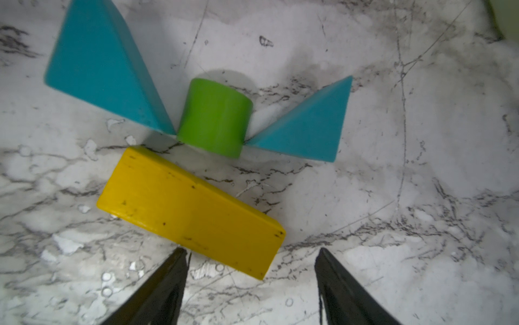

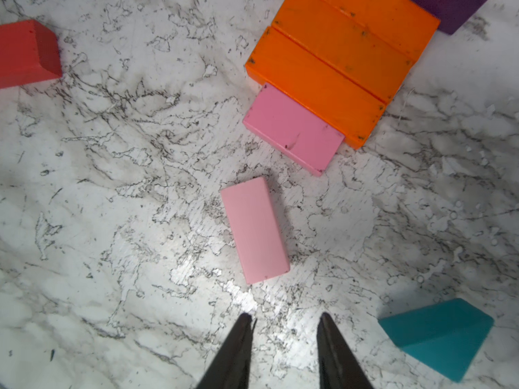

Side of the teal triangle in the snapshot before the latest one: left.
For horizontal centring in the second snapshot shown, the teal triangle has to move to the left.
